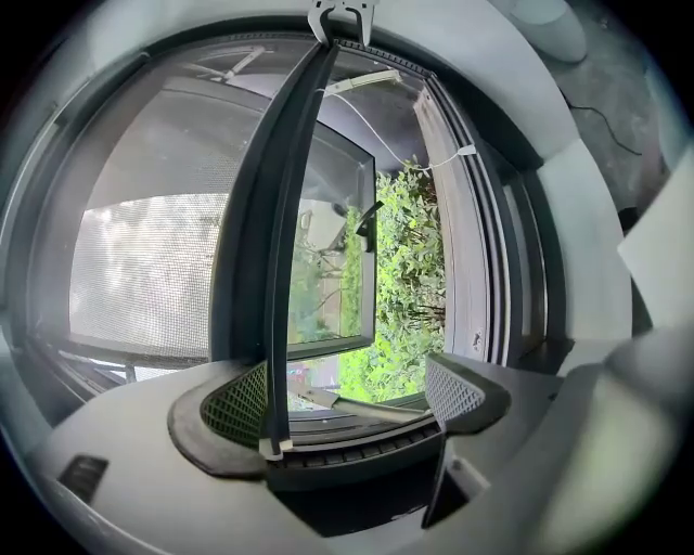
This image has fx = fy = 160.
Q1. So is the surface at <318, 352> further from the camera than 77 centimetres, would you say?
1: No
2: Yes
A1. 1

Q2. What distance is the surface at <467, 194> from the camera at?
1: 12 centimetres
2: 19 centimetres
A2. 2

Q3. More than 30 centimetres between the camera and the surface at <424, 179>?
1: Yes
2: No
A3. 1

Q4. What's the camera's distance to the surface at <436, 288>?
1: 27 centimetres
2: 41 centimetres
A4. 2

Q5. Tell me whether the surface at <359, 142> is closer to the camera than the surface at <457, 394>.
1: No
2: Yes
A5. 1

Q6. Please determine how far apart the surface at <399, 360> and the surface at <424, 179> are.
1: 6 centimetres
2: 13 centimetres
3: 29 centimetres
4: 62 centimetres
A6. 4

